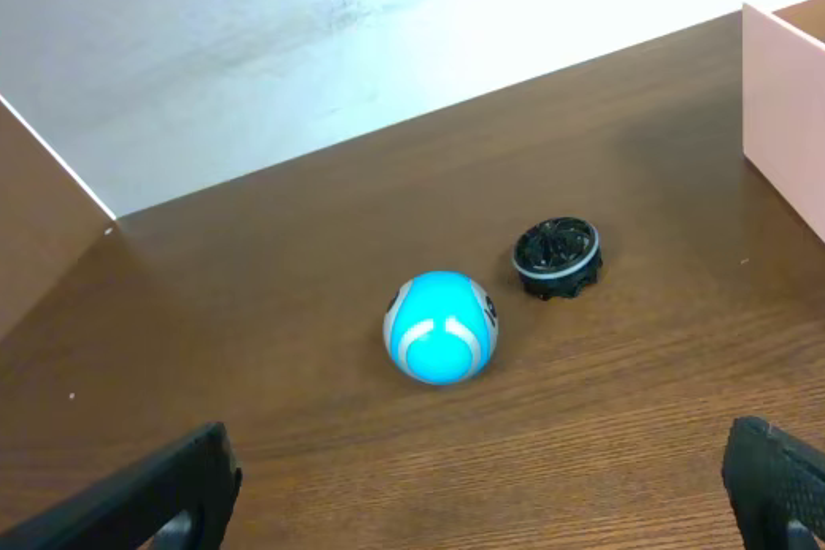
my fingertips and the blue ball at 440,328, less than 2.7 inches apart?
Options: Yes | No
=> No
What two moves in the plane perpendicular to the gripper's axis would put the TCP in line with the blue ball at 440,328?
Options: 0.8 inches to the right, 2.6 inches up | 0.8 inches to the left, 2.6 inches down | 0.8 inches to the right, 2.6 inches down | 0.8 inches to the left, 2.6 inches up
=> 0.8 inches to the left, 2.6 inches down
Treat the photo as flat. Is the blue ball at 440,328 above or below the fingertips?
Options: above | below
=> above
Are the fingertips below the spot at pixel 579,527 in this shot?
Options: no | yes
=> no
